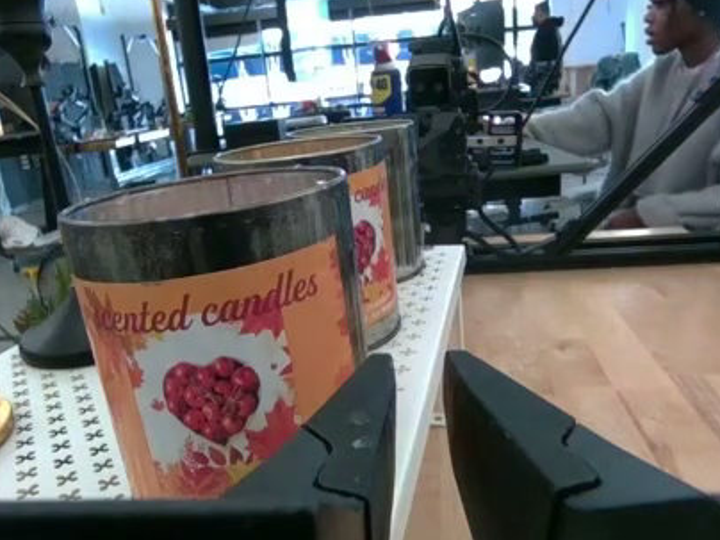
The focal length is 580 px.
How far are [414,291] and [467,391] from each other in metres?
0.23

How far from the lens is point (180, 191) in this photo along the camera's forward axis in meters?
0.18

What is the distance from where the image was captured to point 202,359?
0.411 feet

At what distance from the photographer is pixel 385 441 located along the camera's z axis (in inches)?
2.91

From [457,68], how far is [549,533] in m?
0.60

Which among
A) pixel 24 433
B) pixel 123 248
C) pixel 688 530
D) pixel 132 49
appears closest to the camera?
pixel 688 530

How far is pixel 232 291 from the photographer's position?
0.12 meters

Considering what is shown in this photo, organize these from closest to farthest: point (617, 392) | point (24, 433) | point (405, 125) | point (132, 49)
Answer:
point (24, 433) → point (405, 125) → point (617, 392) → point (132, 49)

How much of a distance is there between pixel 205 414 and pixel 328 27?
3.03m

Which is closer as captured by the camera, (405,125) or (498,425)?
(498,425)

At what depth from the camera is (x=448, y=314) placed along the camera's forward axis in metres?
0.29

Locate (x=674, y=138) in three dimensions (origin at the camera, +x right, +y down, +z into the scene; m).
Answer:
(0.376, -0.158, 0.686)

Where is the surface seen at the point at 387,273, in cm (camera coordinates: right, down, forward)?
(1.2, 0.2, 25.7)

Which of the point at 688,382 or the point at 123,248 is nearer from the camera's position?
the point at 123,248

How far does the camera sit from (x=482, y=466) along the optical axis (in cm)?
8.1

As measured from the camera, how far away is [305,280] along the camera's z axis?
0.432 feet

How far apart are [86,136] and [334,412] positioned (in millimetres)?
5105

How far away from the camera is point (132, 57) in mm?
4824

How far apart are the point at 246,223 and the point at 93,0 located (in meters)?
5.41

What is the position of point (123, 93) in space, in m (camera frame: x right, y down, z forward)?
(-1.983, -1.479, 4.816)

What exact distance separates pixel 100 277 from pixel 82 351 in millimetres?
163

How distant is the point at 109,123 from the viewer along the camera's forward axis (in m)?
4.73
